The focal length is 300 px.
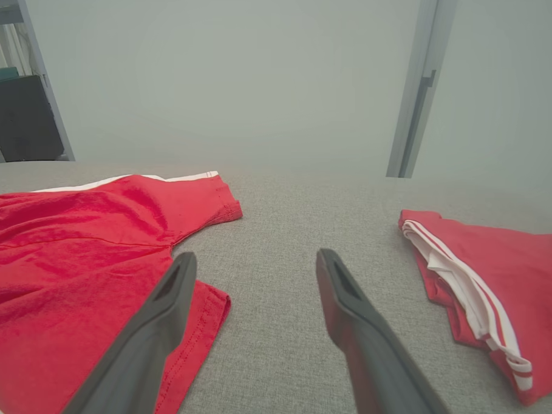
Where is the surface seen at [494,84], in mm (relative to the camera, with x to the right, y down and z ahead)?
(468, -264, 691)

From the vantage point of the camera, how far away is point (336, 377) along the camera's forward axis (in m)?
0.191

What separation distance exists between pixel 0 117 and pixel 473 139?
1.561 m

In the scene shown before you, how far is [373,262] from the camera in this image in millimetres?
282

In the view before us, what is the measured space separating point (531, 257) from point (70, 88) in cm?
103.8

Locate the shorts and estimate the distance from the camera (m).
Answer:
(45, 263), 0.251 m

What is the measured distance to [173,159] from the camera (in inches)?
33.81

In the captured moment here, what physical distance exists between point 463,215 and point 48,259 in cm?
45.1

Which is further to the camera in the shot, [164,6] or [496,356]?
[164,6]

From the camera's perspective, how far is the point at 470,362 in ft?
0.647

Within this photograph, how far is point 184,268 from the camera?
93 millimetres

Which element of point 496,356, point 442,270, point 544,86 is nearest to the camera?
point 496,356

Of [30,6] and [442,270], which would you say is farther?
[30,6]

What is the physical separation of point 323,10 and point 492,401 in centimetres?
73.5

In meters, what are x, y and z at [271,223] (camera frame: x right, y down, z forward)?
(-0.006, 0.019, 0.340)

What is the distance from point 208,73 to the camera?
0.755 meters

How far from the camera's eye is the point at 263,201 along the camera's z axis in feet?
1.276

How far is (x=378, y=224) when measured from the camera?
34.4cm
